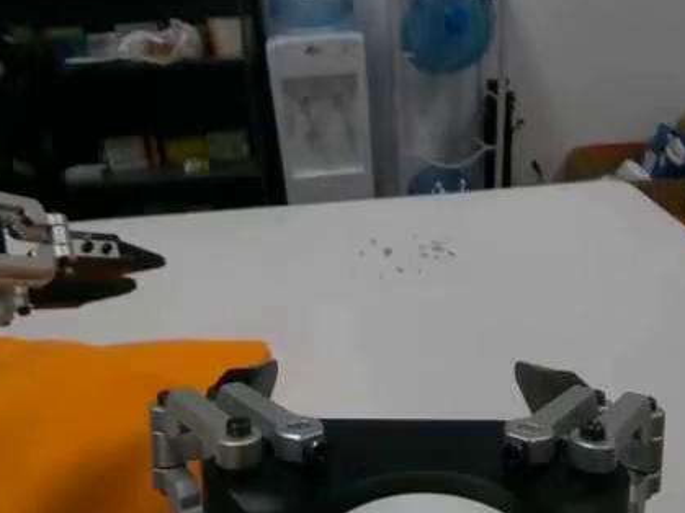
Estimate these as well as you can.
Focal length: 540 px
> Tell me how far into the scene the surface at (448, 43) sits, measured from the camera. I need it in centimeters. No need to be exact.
Looks like 156 cm.
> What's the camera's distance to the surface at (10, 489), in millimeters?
337 mm.
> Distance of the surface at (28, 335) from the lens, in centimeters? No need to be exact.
49 cm, roughly.
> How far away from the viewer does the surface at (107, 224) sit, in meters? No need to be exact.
I'd estimate 0.67 m.
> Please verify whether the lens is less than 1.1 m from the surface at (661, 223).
yes
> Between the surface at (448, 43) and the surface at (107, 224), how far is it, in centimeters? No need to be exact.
That's roughly 123 cm.
